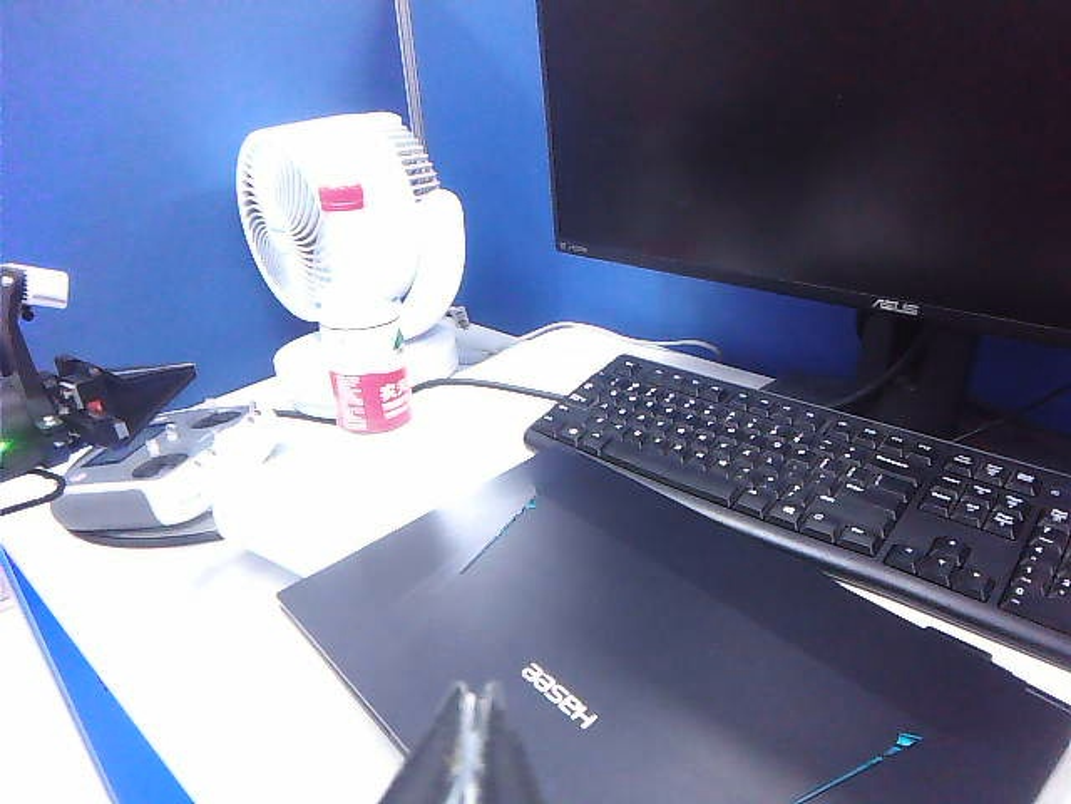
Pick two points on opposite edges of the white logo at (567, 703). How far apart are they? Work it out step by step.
Actual size: about 4.7 cm
Opposite edges: (525, 667), (593, 725)
Size in the image = sqrt((593 - 525)^2 + (725 - 667)^2) = 89 px
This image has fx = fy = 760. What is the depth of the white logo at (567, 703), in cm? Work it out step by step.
Distance = focal length * actual size / size in the image = 760 * 4.7 / 89 = 40.1 cm
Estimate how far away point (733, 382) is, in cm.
71.9
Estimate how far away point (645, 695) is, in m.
0.375
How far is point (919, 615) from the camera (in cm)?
45.0
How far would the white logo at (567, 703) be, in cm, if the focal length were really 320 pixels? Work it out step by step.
Distance = focal length * actual size / size in the image = 320 * 4.7 / 89 = 16.9 cm
